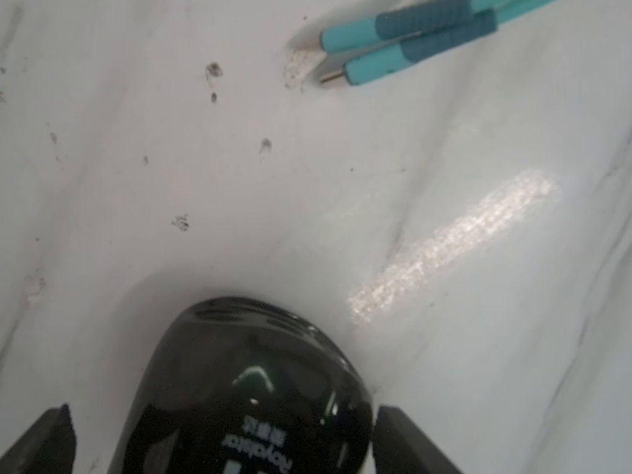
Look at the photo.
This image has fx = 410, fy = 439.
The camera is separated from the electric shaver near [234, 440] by 8.7 cm.
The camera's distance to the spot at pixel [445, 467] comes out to 8.4 cm.
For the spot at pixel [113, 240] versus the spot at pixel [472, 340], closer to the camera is the spot at pixel [113, 240].
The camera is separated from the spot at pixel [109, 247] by 10.6 cm.
